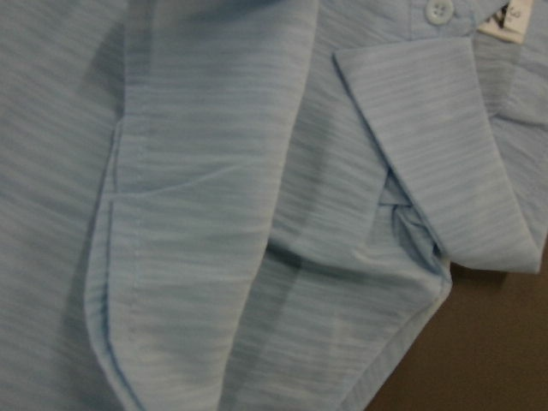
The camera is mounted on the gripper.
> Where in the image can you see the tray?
no tray in this image
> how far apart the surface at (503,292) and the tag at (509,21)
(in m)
0.125
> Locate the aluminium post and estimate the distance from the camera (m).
not visible
